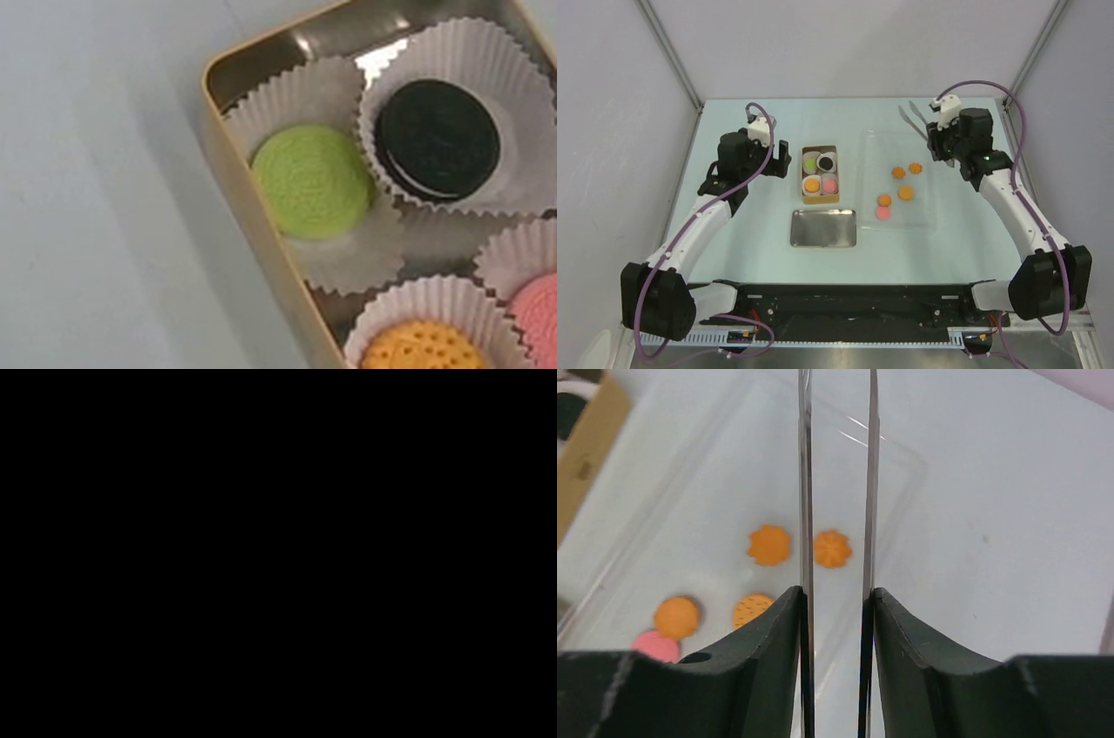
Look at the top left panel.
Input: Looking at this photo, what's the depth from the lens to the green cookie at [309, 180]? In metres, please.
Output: 0.354
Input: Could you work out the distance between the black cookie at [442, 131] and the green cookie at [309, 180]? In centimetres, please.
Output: 5.1
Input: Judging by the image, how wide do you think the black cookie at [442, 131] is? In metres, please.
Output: 0.045
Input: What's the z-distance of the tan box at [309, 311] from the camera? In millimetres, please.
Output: 313
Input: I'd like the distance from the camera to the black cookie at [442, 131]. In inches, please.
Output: 13.7
